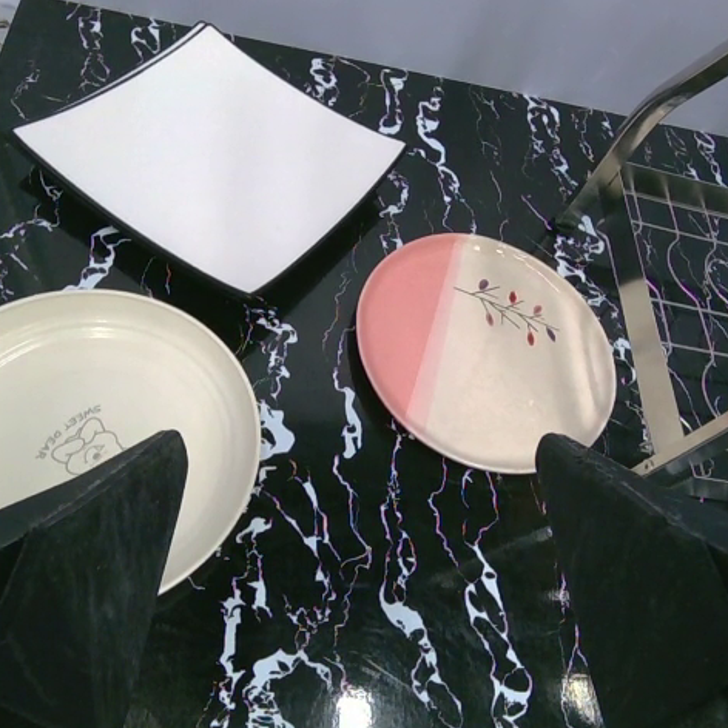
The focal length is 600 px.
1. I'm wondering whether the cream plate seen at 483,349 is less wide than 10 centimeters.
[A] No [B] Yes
A
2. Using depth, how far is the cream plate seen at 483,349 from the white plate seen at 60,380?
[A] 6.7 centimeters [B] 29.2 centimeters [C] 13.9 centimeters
B
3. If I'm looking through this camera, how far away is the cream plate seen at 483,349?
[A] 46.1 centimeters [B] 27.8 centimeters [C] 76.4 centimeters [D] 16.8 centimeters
A
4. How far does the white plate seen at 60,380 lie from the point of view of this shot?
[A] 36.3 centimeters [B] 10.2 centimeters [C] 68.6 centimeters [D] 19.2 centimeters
A
